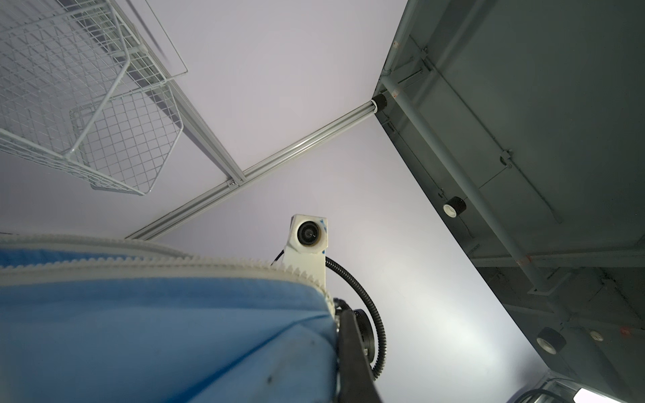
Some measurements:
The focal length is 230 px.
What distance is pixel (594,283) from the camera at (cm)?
It's about 208.8cm away.
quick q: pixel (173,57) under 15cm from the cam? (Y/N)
N
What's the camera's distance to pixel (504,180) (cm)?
Approximately 258.8cm.
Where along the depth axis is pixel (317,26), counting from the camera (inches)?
The camera is 17.3in from pixel (317,26).
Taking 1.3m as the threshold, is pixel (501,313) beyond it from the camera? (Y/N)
N
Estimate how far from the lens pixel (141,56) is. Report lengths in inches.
The depth is 11.5in.
